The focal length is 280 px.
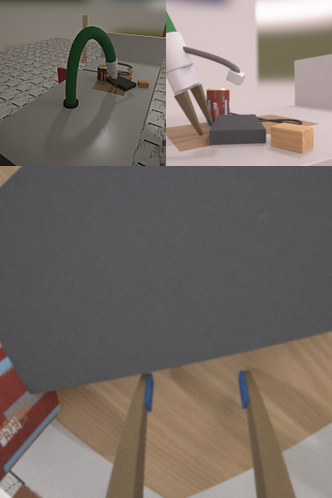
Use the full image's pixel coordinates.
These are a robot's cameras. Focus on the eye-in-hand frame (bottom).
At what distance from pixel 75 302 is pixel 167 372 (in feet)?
0.219

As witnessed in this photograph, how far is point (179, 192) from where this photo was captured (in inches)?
3.44

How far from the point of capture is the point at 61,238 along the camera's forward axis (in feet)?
0.361

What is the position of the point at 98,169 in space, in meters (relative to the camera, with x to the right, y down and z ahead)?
(-0.027, -0.063, 0.092)

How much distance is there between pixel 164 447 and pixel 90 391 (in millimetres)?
67

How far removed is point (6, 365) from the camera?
168mm

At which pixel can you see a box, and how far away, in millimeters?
(166, 252), 98 millimeters

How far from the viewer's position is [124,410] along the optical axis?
0.185 metres

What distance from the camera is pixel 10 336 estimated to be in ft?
0.486

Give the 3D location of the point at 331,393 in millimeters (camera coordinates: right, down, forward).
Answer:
(91, 34, 131)

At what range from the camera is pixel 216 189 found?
0.273 ft

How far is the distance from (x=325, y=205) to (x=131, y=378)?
5.54 inches

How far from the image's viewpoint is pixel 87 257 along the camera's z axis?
11.0 centimetres

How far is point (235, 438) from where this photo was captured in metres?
0.165
